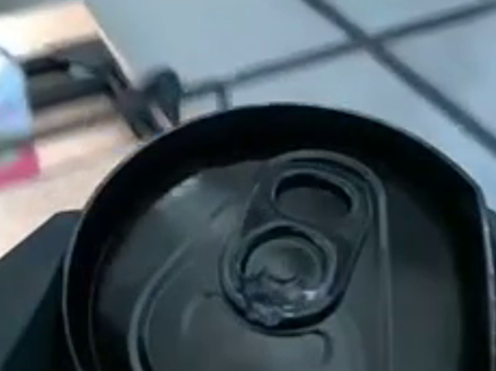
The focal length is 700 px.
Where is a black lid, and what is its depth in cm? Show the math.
Location: (281, 315)
Edge pixels: (89, 307), (485, 298)
Apparent span = √((485 - 89)² + (307 - 298)²) = 396 px
True span ≈ 5.1 cm
Depth = focal length × true span / apparent span = 700 × 5.1 / 396 = 9.0 cm
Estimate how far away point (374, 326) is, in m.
0.09
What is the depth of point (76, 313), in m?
0.09
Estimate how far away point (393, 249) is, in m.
0.09
